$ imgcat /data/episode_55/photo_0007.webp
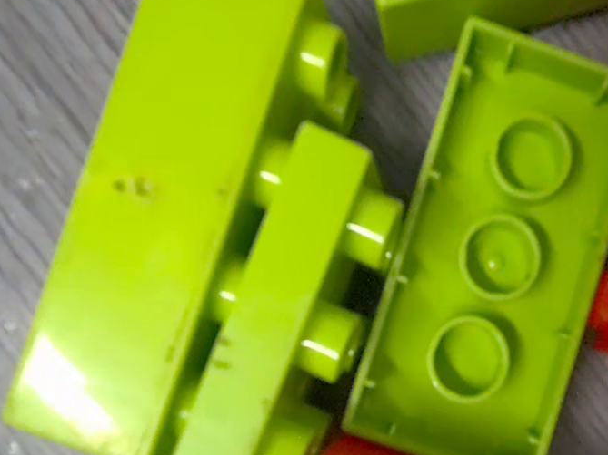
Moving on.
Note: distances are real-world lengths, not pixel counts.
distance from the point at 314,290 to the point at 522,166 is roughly 0.042 metres
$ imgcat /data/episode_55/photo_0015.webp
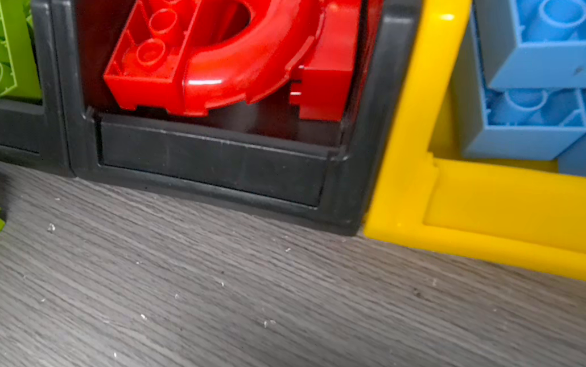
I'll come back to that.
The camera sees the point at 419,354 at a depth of 0.156 metres.
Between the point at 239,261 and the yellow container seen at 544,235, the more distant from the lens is the point at 239,261.
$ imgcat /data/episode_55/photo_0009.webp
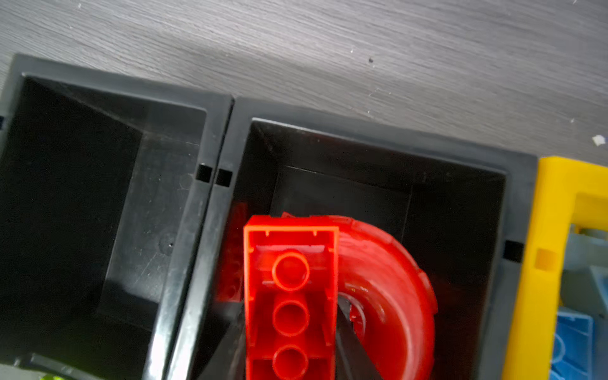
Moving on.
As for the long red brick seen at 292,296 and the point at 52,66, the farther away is the point at 52,66.
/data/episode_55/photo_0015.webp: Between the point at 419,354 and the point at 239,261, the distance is 0.075 metres.
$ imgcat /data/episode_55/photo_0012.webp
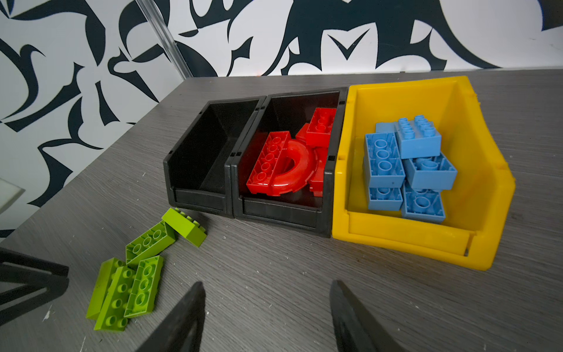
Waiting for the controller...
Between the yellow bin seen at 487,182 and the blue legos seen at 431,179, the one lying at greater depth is the blue legos.
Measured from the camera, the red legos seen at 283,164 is 0.271 metres away.
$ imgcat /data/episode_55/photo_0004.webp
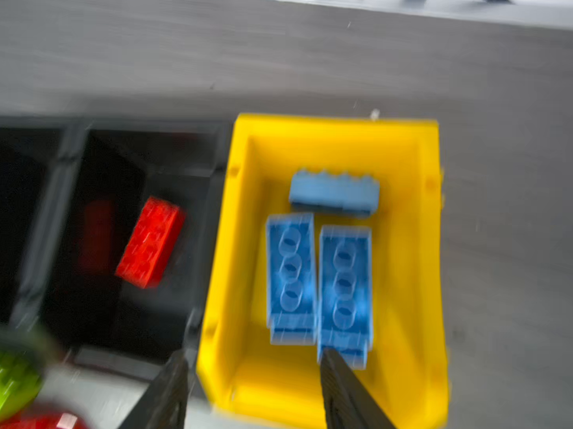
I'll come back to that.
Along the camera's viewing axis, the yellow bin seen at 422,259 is 0.147 metres out.
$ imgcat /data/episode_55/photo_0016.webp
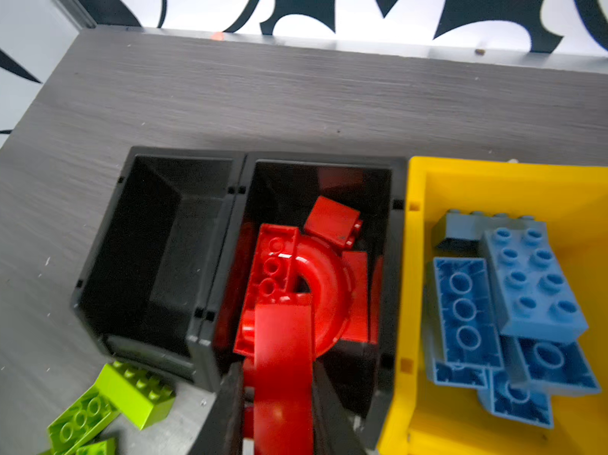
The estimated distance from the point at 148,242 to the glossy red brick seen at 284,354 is 0.229 metres.
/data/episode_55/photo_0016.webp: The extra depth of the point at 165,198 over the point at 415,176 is 0.092 metres.
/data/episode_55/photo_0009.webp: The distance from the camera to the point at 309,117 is 0.088 metres.
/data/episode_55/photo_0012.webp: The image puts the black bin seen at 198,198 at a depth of 0.280 metres.
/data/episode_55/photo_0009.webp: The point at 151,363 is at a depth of 0.087 metres.
